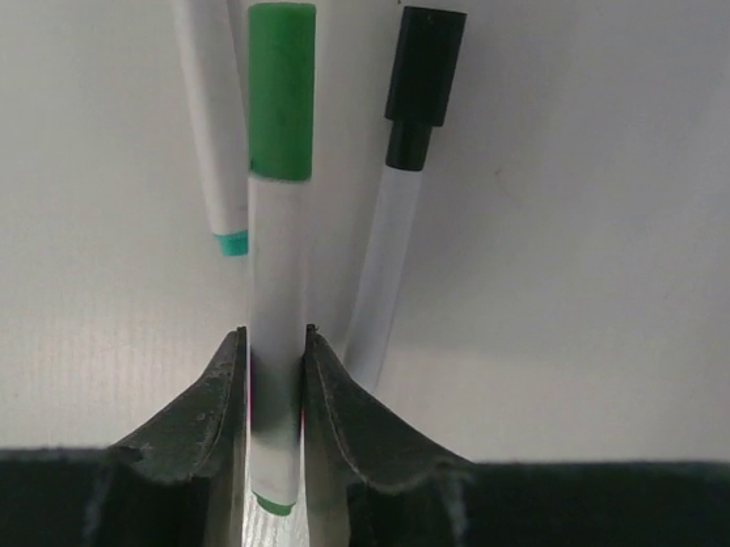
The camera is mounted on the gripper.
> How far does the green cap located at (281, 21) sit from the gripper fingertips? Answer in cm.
Distance is 7.8 cm.
